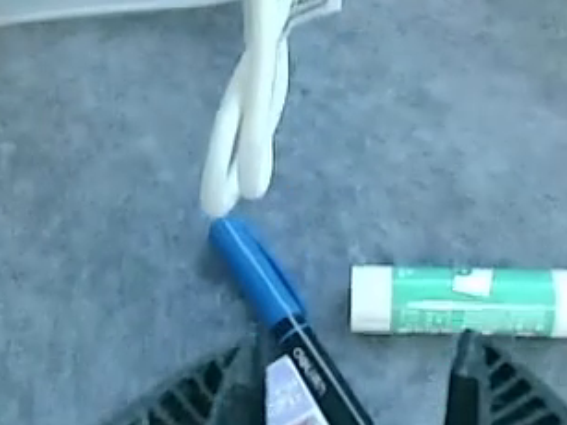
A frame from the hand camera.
The glue stick at 490,302 vs the spot at 24,133, which is nearer the lens? The nearer one is the glue stick at 490,302.
Please report the distance between the lens and the spot at 422,422. Report lengths in centimeters. The camera is 24.4 cm from the spot at 422,422.
At what distance from the camera does the spot at 163,145 appear in centimeters? 29.4 cm.
What depth does the camera see the spot at 525,254 at in centimeters? Roughly 26.6 cm from the viewpoint.
Tell me the distance between the spot at 422,422 and the glue stick at 490,302. Report lengths in centimeters. ~4.1 cm
distance from camera to the pen at 333,407 in centimeters? It's roughly 23.9 cm from the lens.
